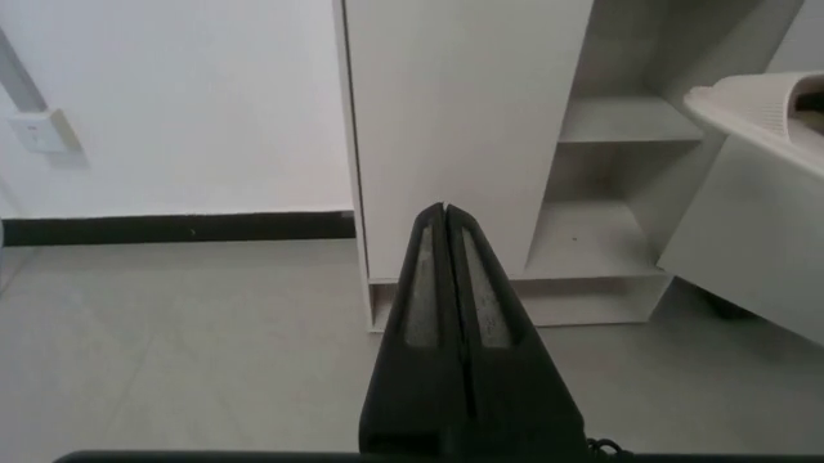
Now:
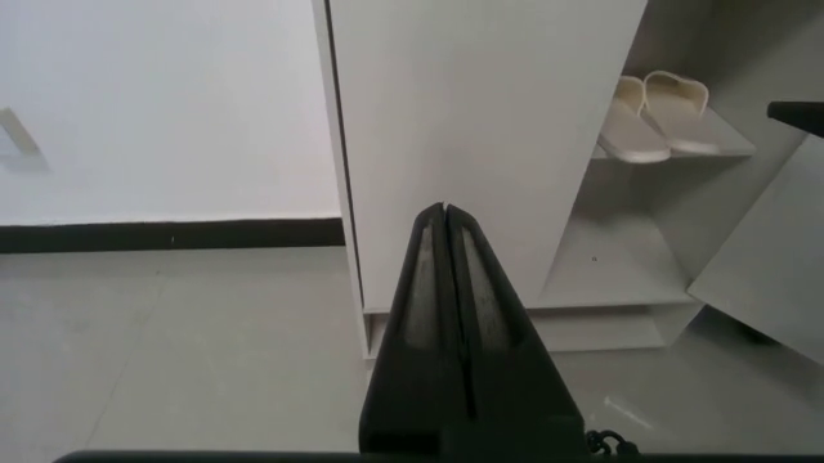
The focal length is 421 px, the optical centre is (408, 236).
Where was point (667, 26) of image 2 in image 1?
[628, 37]
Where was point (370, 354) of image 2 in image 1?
[374, 327]
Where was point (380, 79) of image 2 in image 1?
[390, 71]
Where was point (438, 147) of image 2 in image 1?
[436, 128]
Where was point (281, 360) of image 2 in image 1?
[296, 334]
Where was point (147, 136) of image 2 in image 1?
[180, 136]
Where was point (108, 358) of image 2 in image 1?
[140, 333]
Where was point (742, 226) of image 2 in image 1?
[694, 200]
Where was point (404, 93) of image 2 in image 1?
[409, 82]
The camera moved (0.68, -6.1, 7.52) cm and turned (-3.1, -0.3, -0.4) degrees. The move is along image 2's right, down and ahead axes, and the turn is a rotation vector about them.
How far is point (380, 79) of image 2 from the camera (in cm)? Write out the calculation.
Match in image 1: (390, 71)
Lens distortion: small
Without the rotation = (390, 71) rotated by (3.1, 0.3, 0.4) degrees = (393, 44)
Shift in y = 44 - 79 = -35 px
Pixels from centre = 44 - 236 = -192 px
Depth = (focal length × move down - pixels from centre × move ahead) / shift = (421 × (-6.1) - (-192) × 7.52) / (-35) = (-2568.1 - (-1443.84)) / (-35) = -1124.26 / (-35) = 32.1 cm
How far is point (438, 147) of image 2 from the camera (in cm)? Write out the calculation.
Match in image 1: (436, 128)
Lens distortion: small
Without the rotation = (436, 128) rotated by (3.1, 0.3, 0.4) degrees = (440, 104)
Shift in y = 104 - 147 = -43 px
Pixels from centre = 104 - 236 = -132 px
Depth = (focal length × move down - pixels from centre × move ahead) / shift = (421 × (-6.1) - (-132) × 7.52) / (-43) = (-2568.1 - (-992.64)) / (-43) = -1575.46 / (-43) = 36.6 cm
